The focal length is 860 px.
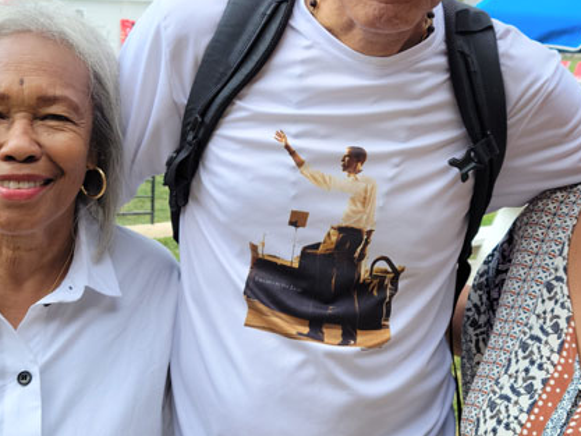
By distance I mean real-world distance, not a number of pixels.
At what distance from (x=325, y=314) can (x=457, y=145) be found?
527 millimetres

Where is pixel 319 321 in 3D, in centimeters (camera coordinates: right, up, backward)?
(7, -24, -198)

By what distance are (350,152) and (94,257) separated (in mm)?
664

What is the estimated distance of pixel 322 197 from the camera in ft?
6.52

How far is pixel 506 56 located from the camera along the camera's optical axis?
2.16 metres

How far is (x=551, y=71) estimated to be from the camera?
86.8 inches

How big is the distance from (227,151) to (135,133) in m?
0.31

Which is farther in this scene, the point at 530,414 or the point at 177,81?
the point at 177,81

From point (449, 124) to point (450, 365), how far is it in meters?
0.65

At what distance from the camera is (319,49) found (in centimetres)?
202

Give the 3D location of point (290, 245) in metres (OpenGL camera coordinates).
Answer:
(0.00, -0.06, -2.00)

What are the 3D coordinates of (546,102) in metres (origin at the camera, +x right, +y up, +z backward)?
(0.67, 0.30, -2.20)

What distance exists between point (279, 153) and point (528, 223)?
0.67 meters

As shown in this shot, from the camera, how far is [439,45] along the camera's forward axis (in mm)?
2100

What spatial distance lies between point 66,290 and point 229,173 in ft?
1.50

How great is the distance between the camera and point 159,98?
7.06 feet

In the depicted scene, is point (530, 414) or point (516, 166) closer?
point (530, 414)

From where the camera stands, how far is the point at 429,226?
2.05 metres

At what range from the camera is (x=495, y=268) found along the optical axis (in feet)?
7.21

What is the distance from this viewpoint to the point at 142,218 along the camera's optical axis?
34.8 feet
